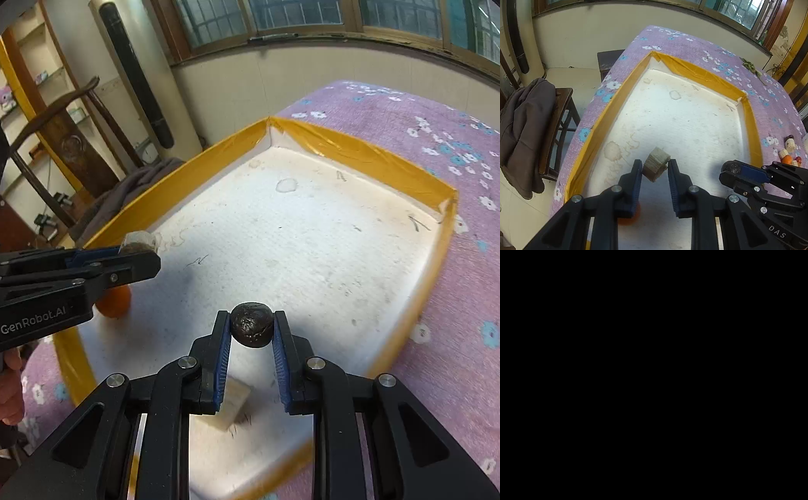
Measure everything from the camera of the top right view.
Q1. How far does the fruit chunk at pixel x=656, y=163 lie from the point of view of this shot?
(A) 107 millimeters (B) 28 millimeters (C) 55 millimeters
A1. (A)

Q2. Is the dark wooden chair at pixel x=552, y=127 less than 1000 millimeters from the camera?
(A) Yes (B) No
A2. (A)

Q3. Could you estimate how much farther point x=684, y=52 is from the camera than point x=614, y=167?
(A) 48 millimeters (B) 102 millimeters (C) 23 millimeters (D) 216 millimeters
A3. (D)

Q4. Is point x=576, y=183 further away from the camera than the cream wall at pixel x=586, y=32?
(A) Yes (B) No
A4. (B)

